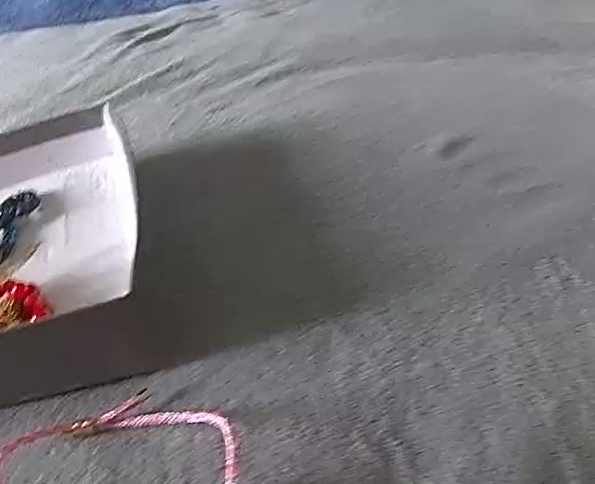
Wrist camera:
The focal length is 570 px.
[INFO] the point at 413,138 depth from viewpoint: 340 mm
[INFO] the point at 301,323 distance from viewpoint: 215 mm
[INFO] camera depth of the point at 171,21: 674 mm
